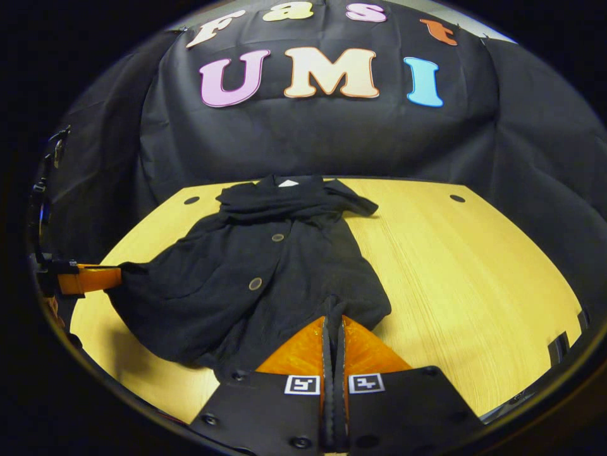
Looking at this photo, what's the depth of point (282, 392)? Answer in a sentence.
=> From the viewpoint of this photo, point (282, 392) is 5.5 centimetres away.
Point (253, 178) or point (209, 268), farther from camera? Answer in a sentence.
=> Of point (253, 178) and point (209, 268), the more distant from the viewpoint is point (253, 178).
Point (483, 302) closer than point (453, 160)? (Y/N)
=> Y
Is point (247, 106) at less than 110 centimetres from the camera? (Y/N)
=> Y
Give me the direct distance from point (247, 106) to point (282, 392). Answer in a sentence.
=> The distance of point (247, 106) from point (282, 392) is about 89.0 centimetres.
